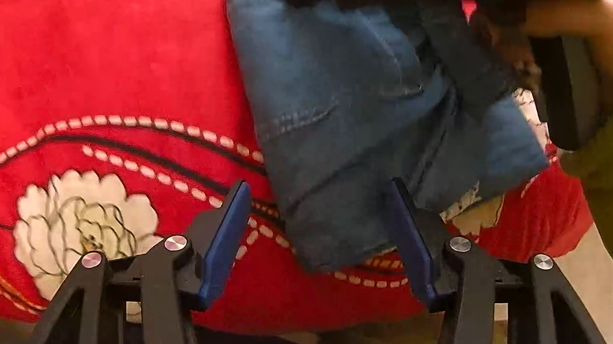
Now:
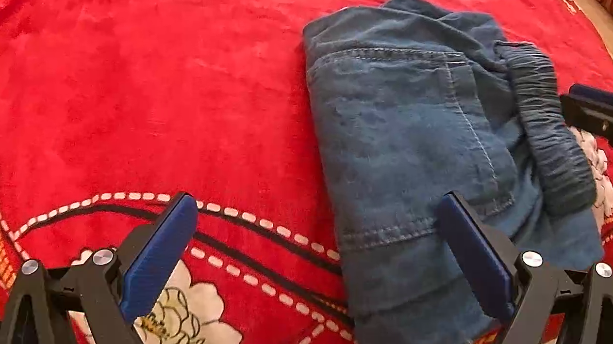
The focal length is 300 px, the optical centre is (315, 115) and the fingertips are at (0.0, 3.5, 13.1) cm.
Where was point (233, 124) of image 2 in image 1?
[164, 52]
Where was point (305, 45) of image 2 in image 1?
out of view
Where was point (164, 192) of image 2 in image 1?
[100, 114]
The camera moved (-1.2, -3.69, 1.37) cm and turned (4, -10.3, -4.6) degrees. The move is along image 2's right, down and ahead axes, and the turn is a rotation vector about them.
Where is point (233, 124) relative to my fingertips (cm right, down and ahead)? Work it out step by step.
Match in image 1: (164, 52)
Lens distortion: too large to triangulate
Estimated depth ≈ 16.1 cm
Right of the camera = (x - centre x) * depth / focal length = (233 - 315) * 16.1 / 300 = -4.4 cm
Down from the camera = (y - centre y) * depth / focal length = (124 - 115) * 16.1 / 300 = 0.5 cm
From the fingertips = (right, down, depth) - fingertips = (-4.4, 0.5, 16.1) - (0.0, 3.5, 13.1) = (-4.4, -3.0, 3.0) cm
Between the fingers? no
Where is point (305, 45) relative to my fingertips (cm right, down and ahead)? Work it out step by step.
Match in image 1: out of view, so can't triangulate
Estimated depth ≈ 18.7 cm
Right of the camera = (x - centre x) * depth / focal length = (305 - 315) * 18.7 / 300 = -0.6 cm
Down from the camera = (y - centre y) * depth / focal length = (45 - 115) * 18.7 / 300 = -4.4 cm
From the fingertips = (right, down, depth) - fingertips = (-0.6, -4.4, 18.7) - (0.0, 3.5, 13.1) = (-0.6, -7.9, 5.6) cm
Between the fingers? no
